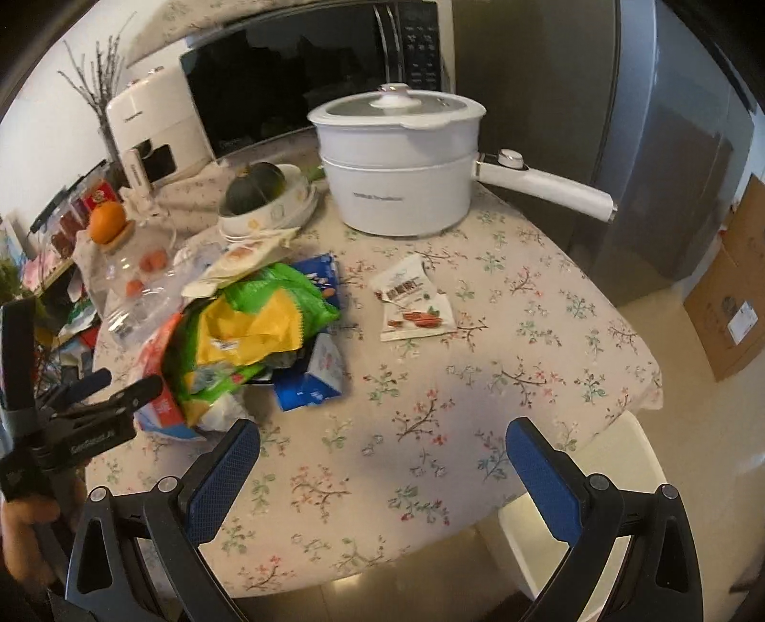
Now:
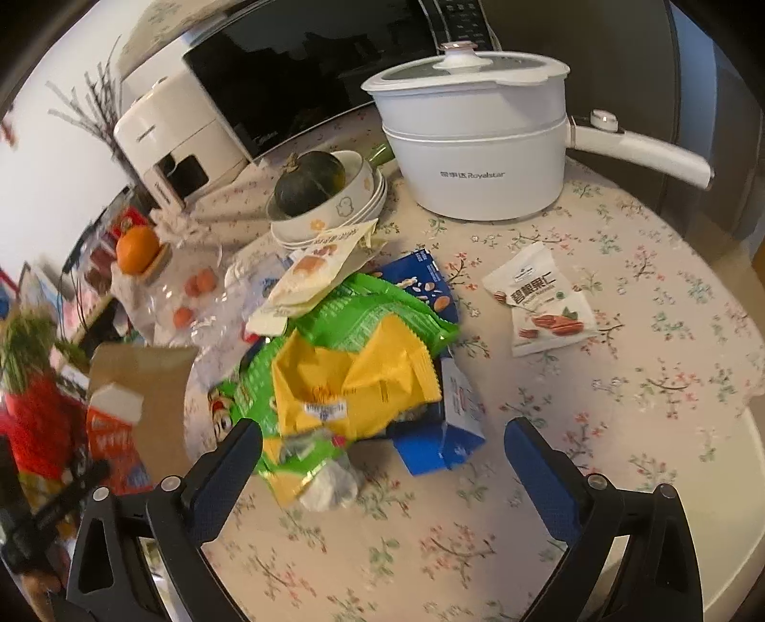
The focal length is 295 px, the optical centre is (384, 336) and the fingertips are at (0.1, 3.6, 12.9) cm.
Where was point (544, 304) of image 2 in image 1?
[414, 302]
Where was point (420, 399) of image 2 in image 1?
[288, 348]
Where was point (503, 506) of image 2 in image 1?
[358, 455]
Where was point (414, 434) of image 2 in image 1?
[287, 380]
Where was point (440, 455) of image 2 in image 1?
[300, 394]
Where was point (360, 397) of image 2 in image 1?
[249, 340]
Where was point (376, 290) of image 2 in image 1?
[291, 278]
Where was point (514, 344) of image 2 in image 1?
[382, 331]
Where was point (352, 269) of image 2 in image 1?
[271, 260]
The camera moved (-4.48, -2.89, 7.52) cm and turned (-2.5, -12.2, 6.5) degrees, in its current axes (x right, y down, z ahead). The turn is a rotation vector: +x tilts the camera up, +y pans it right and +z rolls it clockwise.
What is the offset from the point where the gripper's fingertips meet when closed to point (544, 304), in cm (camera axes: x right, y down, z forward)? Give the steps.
In image 1: (414, 302)
Lens distortion: too large to triangulate
Estimated depth: about 22.1 cm
Right of the camera: about 13.5 cm
Down from the camera: about -2.7 cm
From the fingertips = (right, down, depth) - fingertips = (13.5, -2.7, 22.1) - (0.1, 3.6, 12.9) = (13.4, -6.3, 9.2) cm
If I closed now, would that point be between the fingertips? no
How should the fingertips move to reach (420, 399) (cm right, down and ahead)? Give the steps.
In image 1: (288, 348)
Lens distortion: too large to triangulate
Estimated depth: about 14.9 cm
Right of the camera = (x - centre x) * depth / focal length = (420 - 384) * 14.9 / 295 = 1.8 cm
Down from the camera = (y - centre y) * depth / focal length = (399 - 336) * 14.9 / 295 = 3.2 cm
From the fingertips = (right, down, depth) - fingertips = (1.8, 3.2, 14.9) - (0.1, 3.6, 12.9) = (1.7, -0.4, 2.0) cm
If I closed now, would that point be between the fingertips? no
